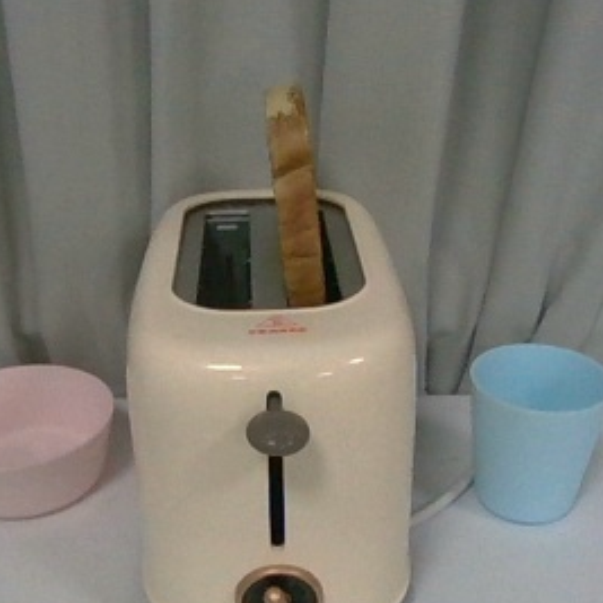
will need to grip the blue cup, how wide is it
About 0.065 metres

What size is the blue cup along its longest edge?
About 0.102 metres

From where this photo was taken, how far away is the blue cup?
About 0.484 metres

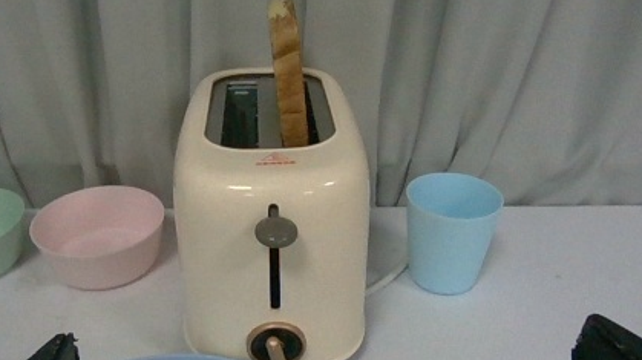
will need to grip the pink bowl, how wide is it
About 0.111 metres

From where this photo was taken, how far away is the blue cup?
About 0.478 metres

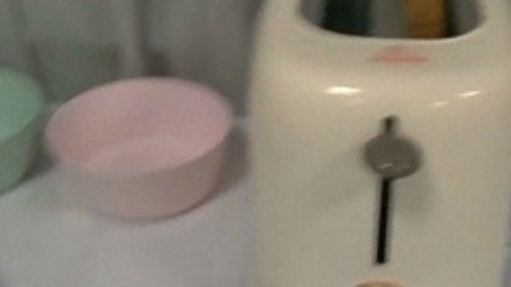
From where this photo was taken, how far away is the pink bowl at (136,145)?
About 0.585 metres

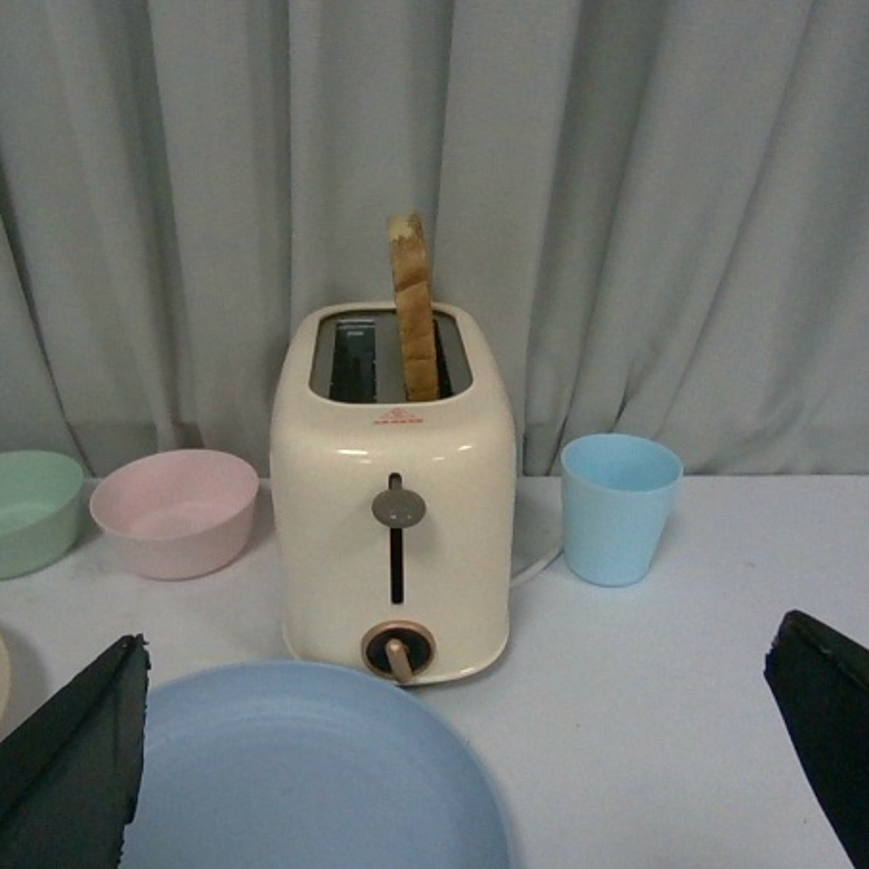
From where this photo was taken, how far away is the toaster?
About 0.347 metres

